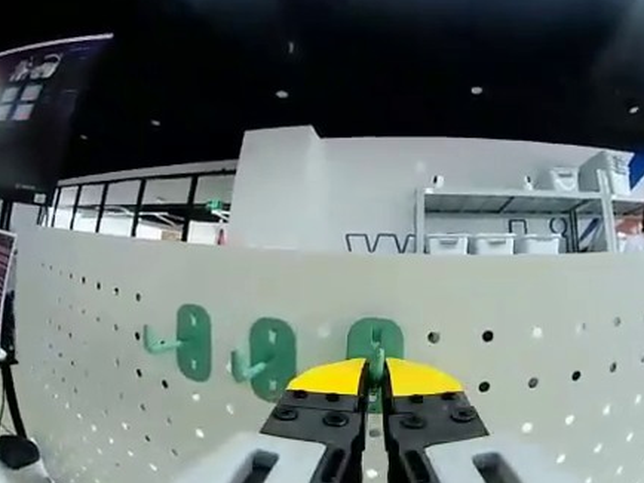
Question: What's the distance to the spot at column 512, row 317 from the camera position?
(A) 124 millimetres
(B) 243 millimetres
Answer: A

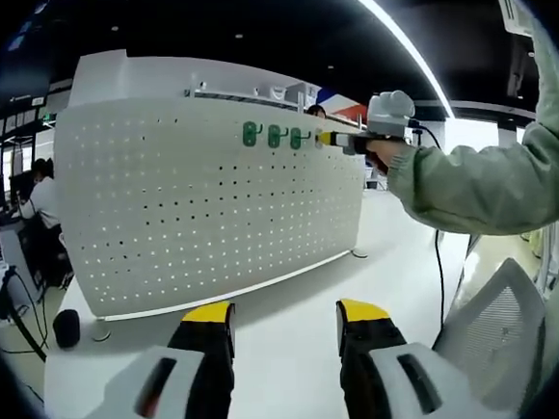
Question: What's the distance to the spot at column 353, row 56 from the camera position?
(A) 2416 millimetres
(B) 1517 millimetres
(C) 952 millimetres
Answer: A

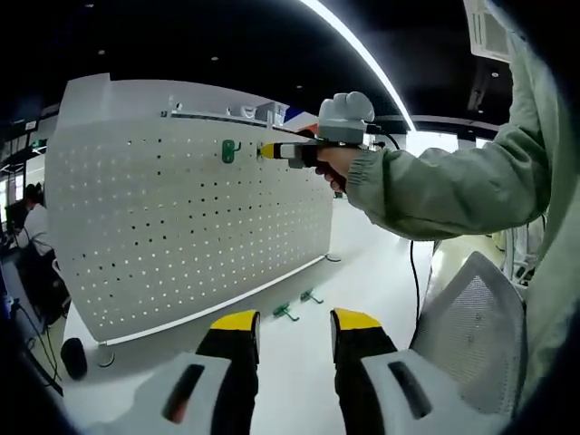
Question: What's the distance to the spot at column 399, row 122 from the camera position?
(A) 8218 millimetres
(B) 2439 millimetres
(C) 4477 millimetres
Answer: C

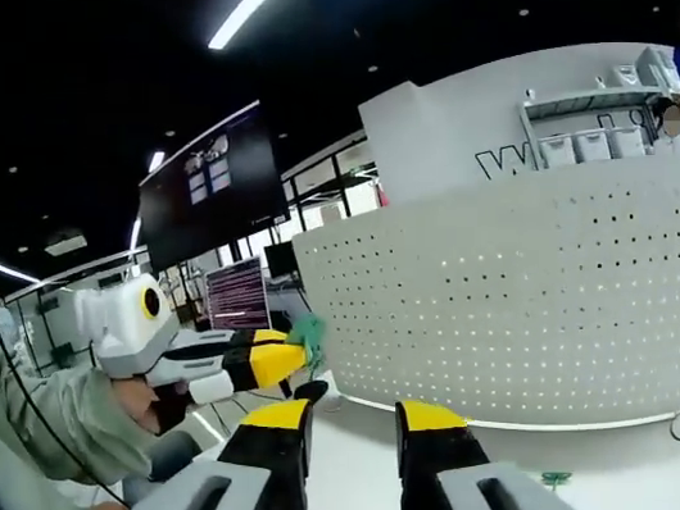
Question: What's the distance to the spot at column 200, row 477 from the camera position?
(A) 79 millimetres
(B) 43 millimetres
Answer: B

